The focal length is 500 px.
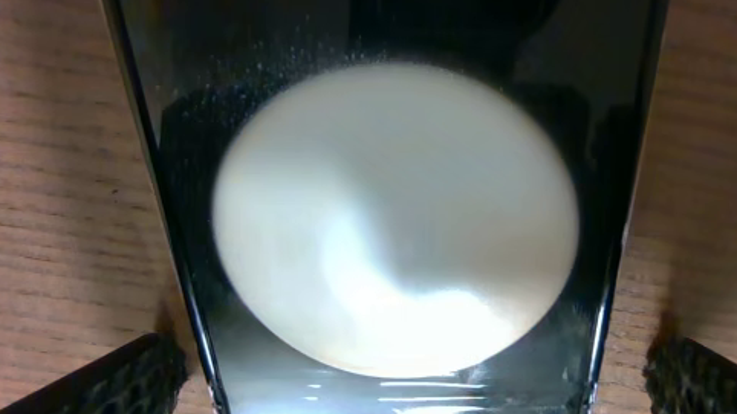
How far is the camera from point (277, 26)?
0.064 m

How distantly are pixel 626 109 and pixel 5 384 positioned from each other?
127mm

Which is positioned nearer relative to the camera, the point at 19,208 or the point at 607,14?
the point at 607,14

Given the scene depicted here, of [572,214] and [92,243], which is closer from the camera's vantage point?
[572,214]

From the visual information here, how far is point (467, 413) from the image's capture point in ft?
0.302

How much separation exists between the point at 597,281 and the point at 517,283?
0.045ft

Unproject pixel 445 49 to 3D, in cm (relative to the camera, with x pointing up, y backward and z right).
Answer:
(2.0, -6.3, 1.0)

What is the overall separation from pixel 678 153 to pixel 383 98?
4.8cm

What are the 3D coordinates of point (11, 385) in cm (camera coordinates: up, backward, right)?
(-3.6, -10.9, -7.2)

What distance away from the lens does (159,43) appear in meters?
0.066

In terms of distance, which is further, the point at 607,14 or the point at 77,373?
the point at 77,373

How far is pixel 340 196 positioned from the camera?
2.83 inches

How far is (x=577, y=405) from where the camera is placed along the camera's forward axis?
90 millimetres

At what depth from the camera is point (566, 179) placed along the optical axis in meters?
0.069

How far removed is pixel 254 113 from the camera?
6.9 centimetres

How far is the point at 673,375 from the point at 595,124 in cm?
5.2

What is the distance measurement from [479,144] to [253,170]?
0.032 m

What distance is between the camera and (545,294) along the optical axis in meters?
0.077

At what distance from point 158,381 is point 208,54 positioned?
0.204ft

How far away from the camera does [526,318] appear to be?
0.080 m

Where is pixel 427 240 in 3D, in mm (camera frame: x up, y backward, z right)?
(-5, -74, 9)
